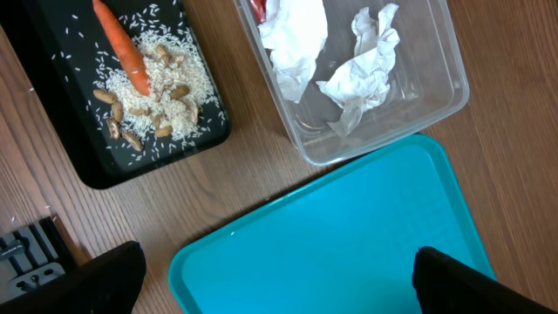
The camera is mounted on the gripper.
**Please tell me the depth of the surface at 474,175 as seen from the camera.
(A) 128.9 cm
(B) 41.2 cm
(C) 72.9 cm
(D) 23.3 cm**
(B)

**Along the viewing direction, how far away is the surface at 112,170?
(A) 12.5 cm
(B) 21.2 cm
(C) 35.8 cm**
(C)

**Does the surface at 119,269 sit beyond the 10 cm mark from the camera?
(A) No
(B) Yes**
(A)

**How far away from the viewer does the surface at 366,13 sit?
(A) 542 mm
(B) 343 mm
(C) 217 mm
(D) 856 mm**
(B)

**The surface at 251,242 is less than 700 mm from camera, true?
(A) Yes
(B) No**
(A)

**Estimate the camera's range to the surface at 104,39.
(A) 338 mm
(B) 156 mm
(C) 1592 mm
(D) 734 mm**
(A)

